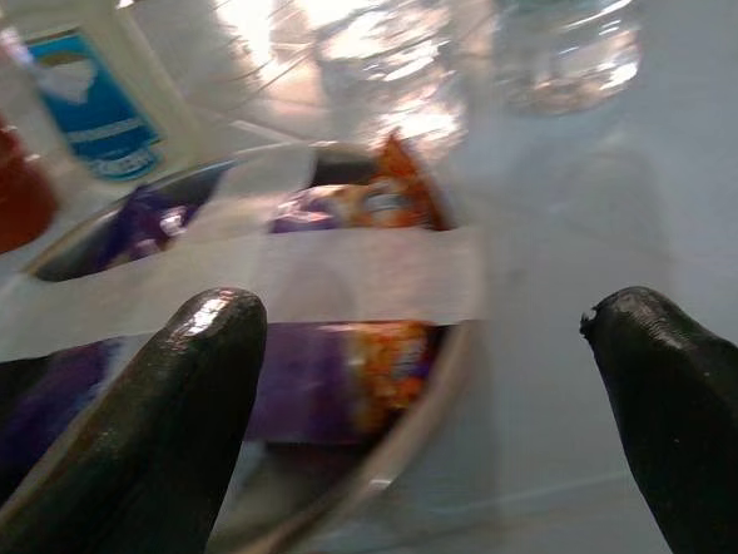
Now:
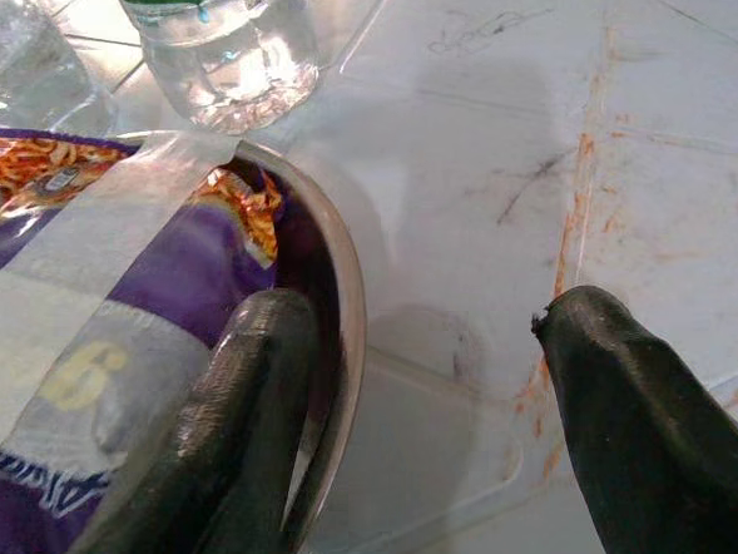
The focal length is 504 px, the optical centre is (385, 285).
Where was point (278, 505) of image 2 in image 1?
on the gripper
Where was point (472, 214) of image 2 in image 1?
out of view
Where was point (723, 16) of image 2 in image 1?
out of view
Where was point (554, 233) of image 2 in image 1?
out of view
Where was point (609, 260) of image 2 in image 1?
out of view
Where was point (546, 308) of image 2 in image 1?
on the gripper
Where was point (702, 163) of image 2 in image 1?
out of view
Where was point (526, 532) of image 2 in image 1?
out of view
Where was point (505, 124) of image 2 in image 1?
out of view
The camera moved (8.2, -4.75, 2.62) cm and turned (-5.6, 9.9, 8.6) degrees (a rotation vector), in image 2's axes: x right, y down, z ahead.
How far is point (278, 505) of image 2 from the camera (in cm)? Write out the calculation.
In image 1: it moves with the camera, so can't triangulate
Depth ≈ 7.7 cm
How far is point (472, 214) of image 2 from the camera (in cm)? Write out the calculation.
In image 1: out of view, so can't triangulate
Depth ≈ 16.4 cm
